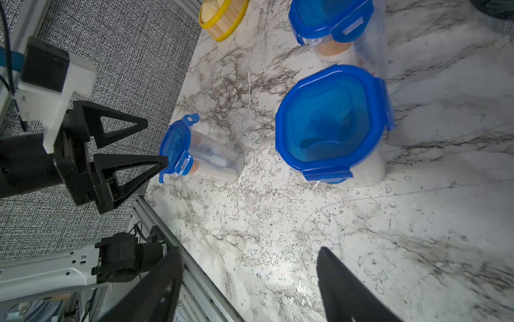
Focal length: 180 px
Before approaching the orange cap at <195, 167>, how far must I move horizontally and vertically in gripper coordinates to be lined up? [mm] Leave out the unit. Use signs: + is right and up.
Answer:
[-96, -63]
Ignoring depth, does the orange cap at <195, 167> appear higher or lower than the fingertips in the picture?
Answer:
higher
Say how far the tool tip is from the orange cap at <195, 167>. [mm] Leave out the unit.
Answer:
231
